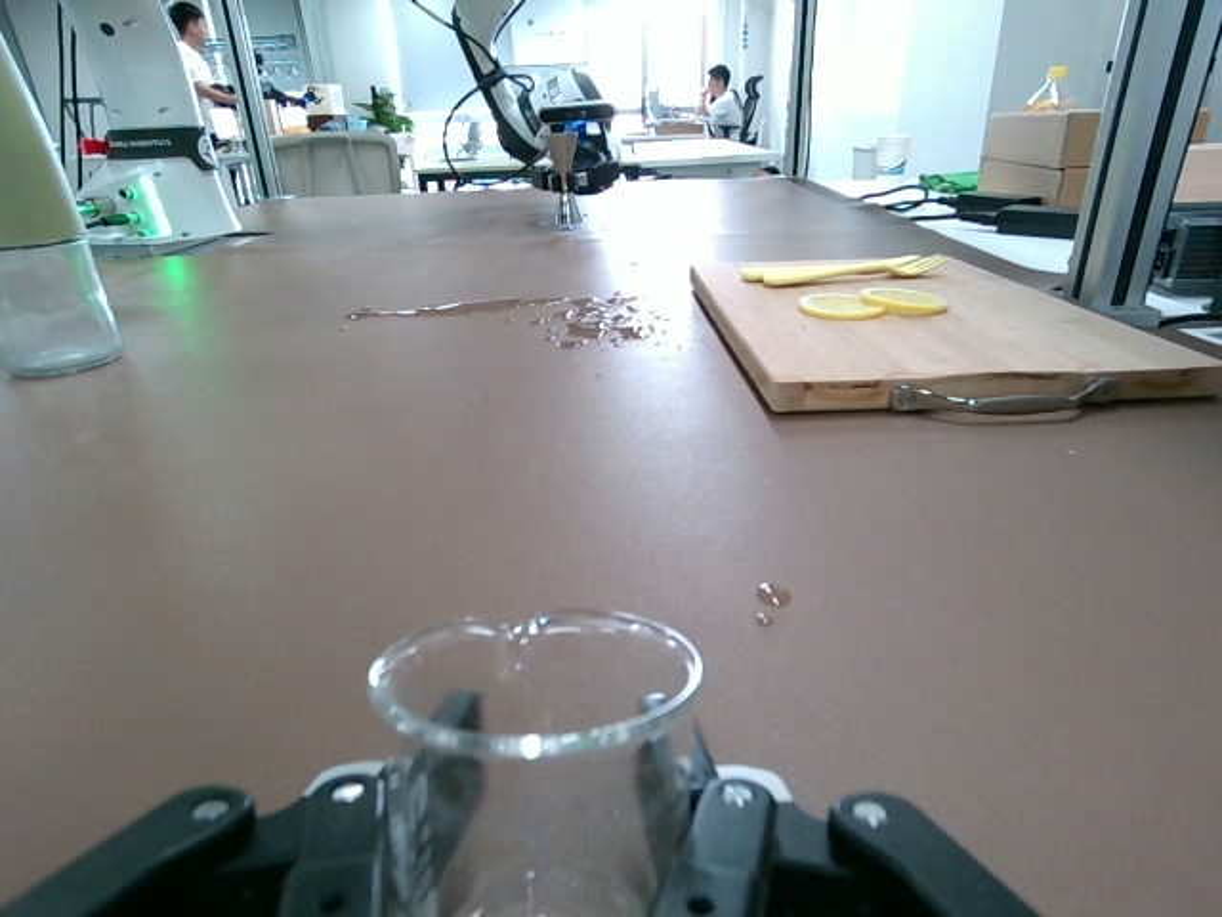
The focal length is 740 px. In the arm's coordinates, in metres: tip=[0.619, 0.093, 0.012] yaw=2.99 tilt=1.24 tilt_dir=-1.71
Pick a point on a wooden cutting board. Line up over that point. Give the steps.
Wooden cutting board: at (1007, 339)
Where the gripper would land: (568, 743)
Offset right in the picture: about 0.243 m
Offset up in the picture: about 0.290 m
Picture right, in the arm's axes = (cos(yaw), sin(yaw)) = (cos(2.99), sin(2.99)) = (-0.989, 0.151)
Picture up, in the arm's axes = (-sin(yaw), cos(yaw)) = (-0.151, -0.989)
Move = offset right * picture right + offset up * picture up = 0.243 * (-0.989, 0.151) + 0.290 * (-0.151, -0.989) = (-0.284, -0.250) m
Goal = tip + move = (0.619, 0.093) + (-0.284, -0.250) = (0.335, -0.157) m
Length of the move = sqrt((-0.284)^2 + (-0.250)^2) = 0.378 m
Lined up before the move (within 0.02 m)? 0.378 >= 0.02, so no
